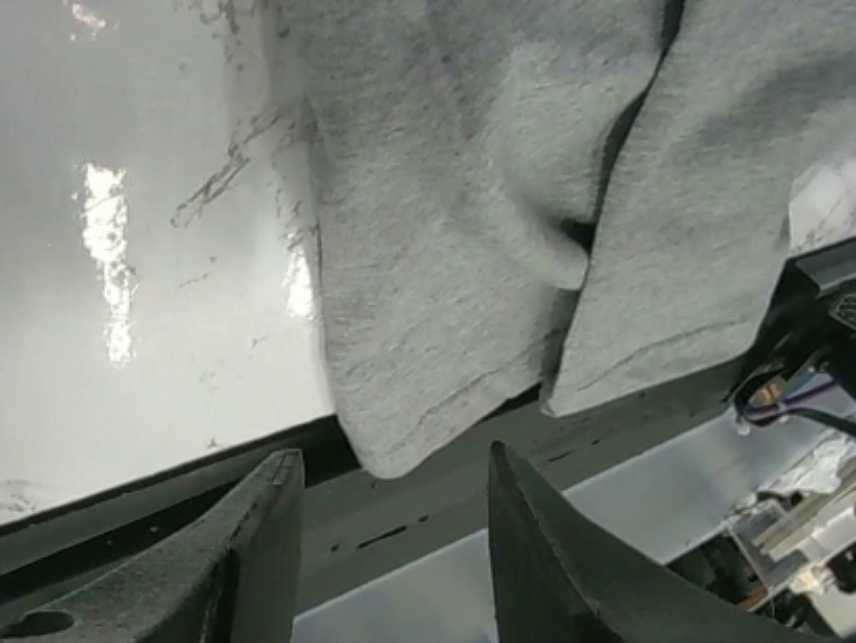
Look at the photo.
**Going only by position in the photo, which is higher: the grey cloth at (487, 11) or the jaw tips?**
The grey cloth at (487, 11).

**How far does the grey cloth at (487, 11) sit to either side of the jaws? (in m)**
Right 0.017 m.

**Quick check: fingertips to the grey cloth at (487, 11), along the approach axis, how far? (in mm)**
56 mm.

